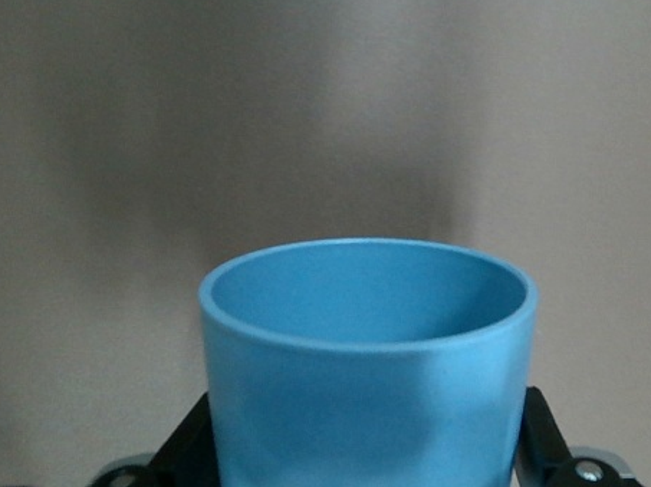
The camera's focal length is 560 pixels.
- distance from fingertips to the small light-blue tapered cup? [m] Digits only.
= 0.061
